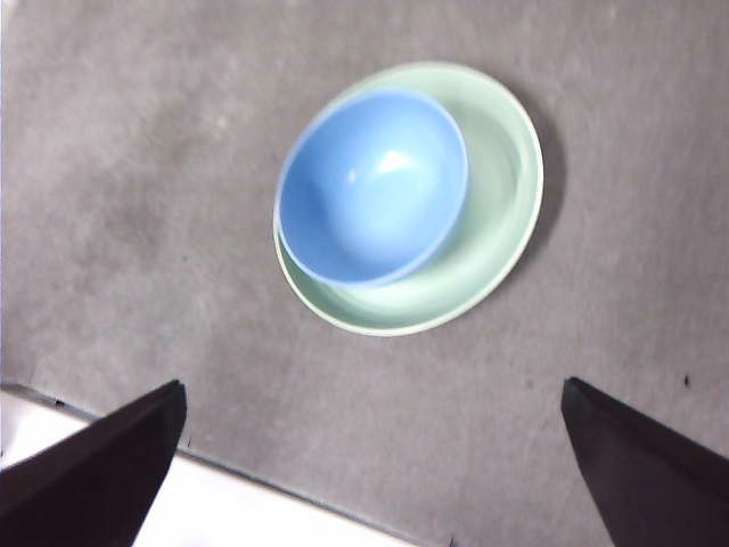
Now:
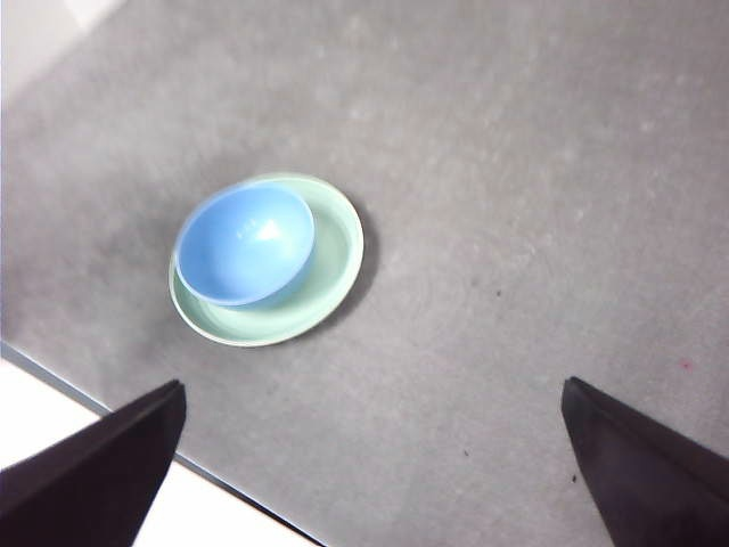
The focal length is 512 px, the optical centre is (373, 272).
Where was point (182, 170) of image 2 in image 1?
[129, 142]
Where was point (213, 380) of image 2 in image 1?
[222, 371]
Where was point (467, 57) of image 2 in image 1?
out of view
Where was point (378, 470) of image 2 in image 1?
[425, 430]
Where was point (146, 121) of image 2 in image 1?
[81, 101]
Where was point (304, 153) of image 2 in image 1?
[245, 70]
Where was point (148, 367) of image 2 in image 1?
[157, 375]
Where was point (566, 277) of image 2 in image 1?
[609, 107]
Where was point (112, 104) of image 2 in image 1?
[46, 96]
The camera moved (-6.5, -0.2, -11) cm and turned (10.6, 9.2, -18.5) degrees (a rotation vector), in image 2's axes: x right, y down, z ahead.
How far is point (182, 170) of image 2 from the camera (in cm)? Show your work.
Same point in image 1: (129, 142)
Lens distortion: small
Without the rotation = (129, 142) rotated by (-10.6, -9.2, 18.5) degrees = (77, 145)
Shift in x = 77 - 182 = -105 px
Pixels from centre = 77 - 373 = -296 px
Depth = (focal length · move right - pixels from centre · move ahead) / shift = (512 · (-6.5) - (-296) · (-11)) / (-105) = (-3328 - 3256) / (-105) = -6584 / (-105) = 62.7 cm
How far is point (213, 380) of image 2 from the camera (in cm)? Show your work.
Same point in image 1: (222, 371)
Lens distortion: small
Without the rotation = (222, 371) rotated by (-10.6, -9.2, 18.5) degrees = (75, 408)
Shift in x = 75 - 213 = -138 px
Pixels from centre = 75 - 373 = -298 px
Depth = (focal length · move right - pixels from centre · move ahead) / shift = (512 · (-6.5) - (-298) · (-11)) / (-138) = (-3328 - 3278) / (-138) = -6606 / (-138) = 47.9 cm
